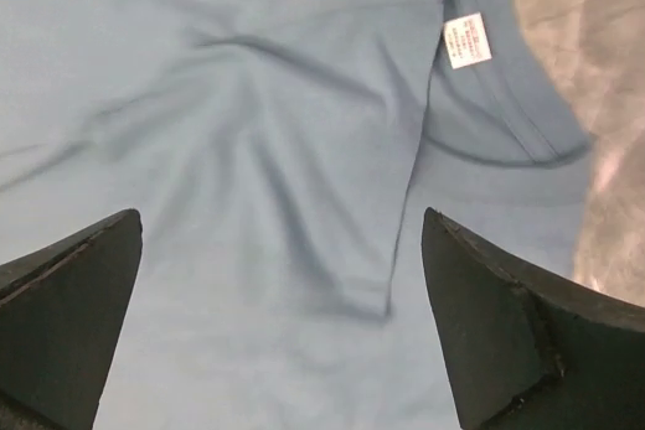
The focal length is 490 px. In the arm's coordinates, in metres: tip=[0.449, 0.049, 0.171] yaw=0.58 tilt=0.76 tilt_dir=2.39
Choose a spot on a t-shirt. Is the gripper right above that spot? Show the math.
T-shirt: pixel (225, 66)
Where the gripper would land: (345, 159)
Offset right in the image ~ -0.073 m
Offset up in the image ~ 0.056 m
Image right, in the arm's axes = (cos(yaw), sin(yaw)) = (cos(0.58), sin(0.58)) = (0.836, 0.548)
Image up, in the arm's axes = (-sin(yaw), cos(yaw)) = (-0.548, 0.836)
Move = offset right * image right + offset up * image up = -0.073 * (0.836, 0.548) + 0.056 * (-0.548, 0.836) = (-0.092, 0.007) m
Goal = tip + move = (0.449, 0.049) + (-0.092, 0.007) = (0.357, 0.056) m
Distance to move = sqrt((-0.092)**2 + 0.007**2) = 0.092 m
Lined up (within 0.02 m)? 0.092 >= 0.02, so no
